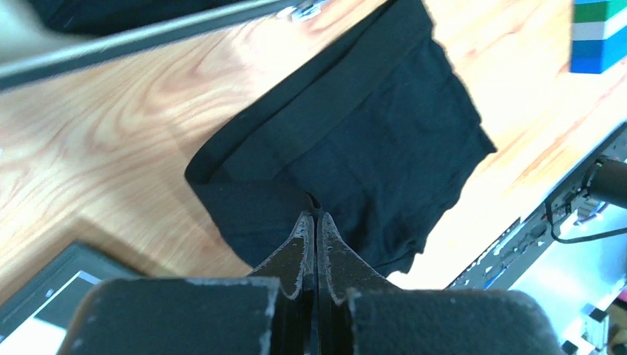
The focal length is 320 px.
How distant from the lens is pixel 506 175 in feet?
1.289

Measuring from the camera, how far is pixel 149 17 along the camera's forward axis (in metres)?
0.141

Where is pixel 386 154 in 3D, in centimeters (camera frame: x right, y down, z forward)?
(5.6, -2.1, 26.9)

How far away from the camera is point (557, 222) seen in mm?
486

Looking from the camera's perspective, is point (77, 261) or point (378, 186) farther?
point (378, 186)

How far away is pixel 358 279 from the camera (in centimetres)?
7.7

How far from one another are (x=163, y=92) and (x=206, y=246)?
114mm

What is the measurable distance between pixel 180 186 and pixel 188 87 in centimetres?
6.6

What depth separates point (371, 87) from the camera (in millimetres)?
250

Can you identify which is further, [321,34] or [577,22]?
[577,22]

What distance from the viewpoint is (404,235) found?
288 millimetres

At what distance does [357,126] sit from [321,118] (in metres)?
0.034

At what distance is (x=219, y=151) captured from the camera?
0.220 m

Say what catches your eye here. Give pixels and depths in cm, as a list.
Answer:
- blue-green block (599, 37): 33.7 cm

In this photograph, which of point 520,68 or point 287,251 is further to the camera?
point 520,68

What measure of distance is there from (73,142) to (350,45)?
191 millimetres

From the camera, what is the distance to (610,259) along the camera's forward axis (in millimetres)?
682

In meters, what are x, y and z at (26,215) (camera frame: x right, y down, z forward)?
(-0.169, 0.020, 0.182)
